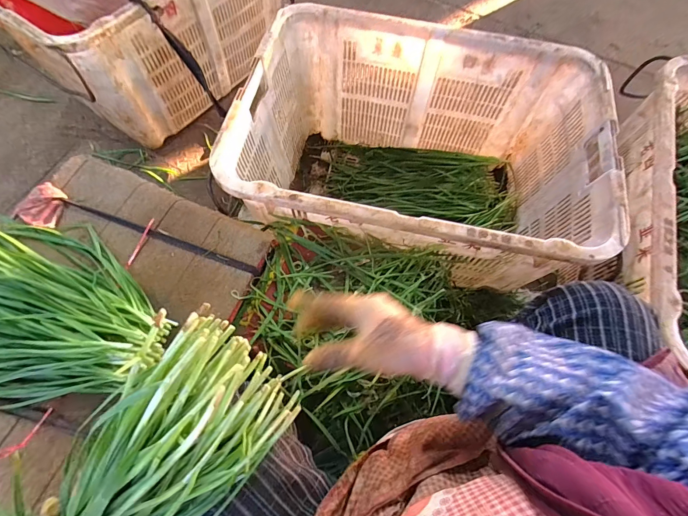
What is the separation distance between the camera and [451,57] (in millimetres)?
742

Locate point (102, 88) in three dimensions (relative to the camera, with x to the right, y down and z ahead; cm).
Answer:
(-54.3, -38.2, 77.6)

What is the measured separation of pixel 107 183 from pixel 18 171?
0.646 m

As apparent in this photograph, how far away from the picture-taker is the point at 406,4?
131.3cm

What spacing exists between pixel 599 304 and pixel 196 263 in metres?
0.564

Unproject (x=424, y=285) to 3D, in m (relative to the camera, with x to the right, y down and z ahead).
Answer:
(0.137, 0.046, 0.575)

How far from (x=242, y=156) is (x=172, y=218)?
0.178 metres

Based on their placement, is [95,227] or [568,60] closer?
[95,227]

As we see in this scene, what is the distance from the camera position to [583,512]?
0.165 metres

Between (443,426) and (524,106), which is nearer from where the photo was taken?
(443,426)

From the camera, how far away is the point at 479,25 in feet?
4.251

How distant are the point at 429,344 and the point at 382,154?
816mm

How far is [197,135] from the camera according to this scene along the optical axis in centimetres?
102.7

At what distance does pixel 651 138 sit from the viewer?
675 millimetres

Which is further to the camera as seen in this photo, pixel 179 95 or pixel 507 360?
pixel 179 95

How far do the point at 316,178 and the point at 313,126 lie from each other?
0.153 meters

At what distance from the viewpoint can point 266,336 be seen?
532 mm

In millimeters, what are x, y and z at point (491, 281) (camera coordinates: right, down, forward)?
(332, 53, 765)

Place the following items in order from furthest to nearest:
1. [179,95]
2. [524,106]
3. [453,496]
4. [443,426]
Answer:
[179,95]
[524,106]
[443,426]
[453,496]

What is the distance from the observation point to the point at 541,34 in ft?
4.313

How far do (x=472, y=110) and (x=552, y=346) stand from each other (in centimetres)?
73.0

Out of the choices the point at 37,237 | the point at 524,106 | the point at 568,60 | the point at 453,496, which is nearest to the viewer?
the point at 453,496

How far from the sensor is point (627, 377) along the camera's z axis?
273 millimetres
